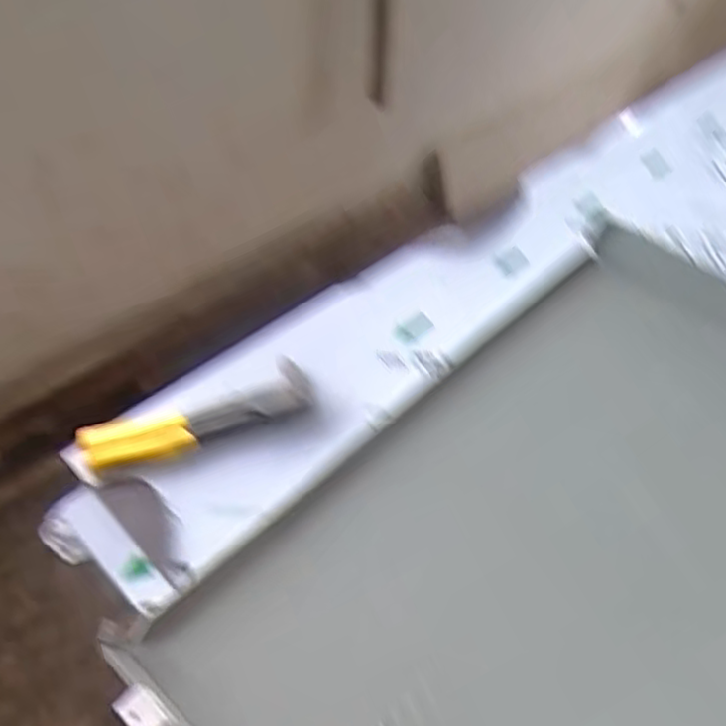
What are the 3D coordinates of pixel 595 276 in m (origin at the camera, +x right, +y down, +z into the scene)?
(0.298, -0.111, 0.902)

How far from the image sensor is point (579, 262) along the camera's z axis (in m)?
0.934

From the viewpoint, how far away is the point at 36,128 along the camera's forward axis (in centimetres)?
66.6

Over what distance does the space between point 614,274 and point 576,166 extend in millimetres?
290

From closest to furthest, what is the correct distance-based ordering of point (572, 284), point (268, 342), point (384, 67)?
point (268, 342)
point (572, 284)
point (384, 67)

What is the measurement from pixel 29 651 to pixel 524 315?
1179mm

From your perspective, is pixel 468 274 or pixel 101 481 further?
pixel 468 274

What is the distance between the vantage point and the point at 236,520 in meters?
0.684

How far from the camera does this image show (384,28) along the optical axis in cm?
168.2

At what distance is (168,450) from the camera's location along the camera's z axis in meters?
0.729

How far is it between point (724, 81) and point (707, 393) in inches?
30.81

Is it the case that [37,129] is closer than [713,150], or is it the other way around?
[37,129]

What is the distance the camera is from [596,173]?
3.628 feet

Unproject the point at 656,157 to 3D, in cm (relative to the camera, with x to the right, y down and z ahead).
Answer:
(47.3, -33.2, 113.7)

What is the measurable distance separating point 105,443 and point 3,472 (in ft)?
3.228

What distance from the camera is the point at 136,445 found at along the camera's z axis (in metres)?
0.719

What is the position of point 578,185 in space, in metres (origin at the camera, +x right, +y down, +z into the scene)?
(0.334, -0.274, 1.091)

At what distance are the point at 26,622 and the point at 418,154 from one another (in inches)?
63.53

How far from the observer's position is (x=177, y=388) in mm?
784

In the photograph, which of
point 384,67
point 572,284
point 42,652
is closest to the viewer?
point 572,284

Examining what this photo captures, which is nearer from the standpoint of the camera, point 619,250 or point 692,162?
point 619,250

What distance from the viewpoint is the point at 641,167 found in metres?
1.119

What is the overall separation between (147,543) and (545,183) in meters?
0.767
